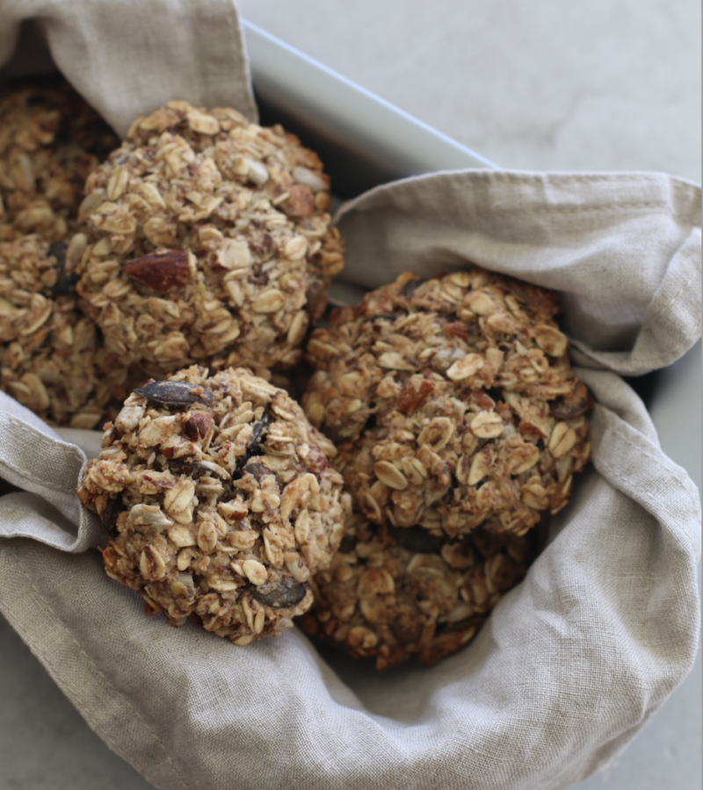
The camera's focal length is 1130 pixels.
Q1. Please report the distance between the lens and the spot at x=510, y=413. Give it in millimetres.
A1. 303 mm

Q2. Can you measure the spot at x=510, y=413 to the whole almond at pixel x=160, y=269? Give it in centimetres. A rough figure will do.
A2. 10 cm

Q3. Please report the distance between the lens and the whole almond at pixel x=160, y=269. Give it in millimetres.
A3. 298 mm

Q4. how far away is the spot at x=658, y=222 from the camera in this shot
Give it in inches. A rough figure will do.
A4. 12 in

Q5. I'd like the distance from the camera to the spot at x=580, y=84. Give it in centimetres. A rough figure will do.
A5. 42 cm

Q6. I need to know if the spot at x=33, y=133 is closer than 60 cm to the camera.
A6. Yes

